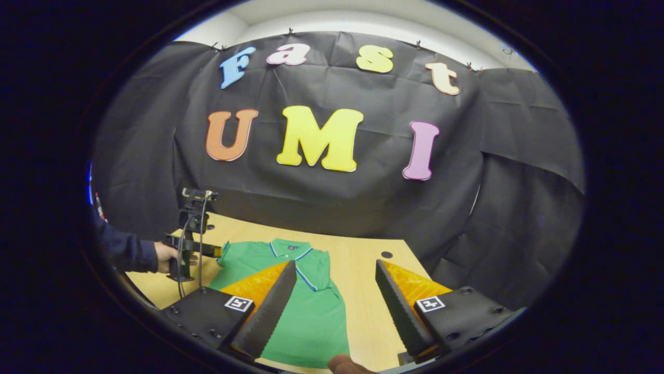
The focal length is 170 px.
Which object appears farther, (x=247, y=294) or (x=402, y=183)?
(x=402, y=183)

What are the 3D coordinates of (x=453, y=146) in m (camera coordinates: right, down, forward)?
(0.608, -0.259, 0.652)

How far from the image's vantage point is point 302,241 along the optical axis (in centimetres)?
71.6

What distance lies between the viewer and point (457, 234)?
2.428 feet

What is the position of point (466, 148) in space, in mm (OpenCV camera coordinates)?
(705, -262, 642)

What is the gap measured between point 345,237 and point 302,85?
888 millimetres

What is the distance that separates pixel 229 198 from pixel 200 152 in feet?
1.23

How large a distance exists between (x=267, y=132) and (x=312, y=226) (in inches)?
21.79

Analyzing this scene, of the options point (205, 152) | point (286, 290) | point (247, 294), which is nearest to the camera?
point (247, 294)

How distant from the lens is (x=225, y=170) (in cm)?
73.0

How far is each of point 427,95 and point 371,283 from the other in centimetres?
100.6

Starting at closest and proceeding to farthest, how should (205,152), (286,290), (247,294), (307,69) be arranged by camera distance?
(247,294) < (286,290) < (307,69) < (205,152)

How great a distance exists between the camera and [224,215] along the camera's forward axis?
79.2 centimetres

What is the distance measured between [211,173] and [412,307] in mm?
994

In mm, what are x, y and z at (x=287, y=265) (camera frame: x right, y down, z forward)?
(-40, 72, 130)

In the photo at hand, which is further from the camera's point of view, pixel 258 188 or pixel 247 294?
pixel 258 188

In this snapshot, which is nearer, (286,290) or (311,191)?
(286,290)

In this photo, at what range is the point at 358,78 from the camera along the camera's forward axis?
2.126ft

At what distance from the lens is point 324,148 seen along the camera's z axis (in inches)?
28.05

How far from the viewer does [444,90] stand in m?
0.60

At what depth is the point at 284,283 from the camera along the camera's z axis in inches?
4.22

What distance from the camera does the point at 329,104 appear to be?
2.218ft

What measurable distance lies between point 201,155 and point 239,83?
20.57 inches
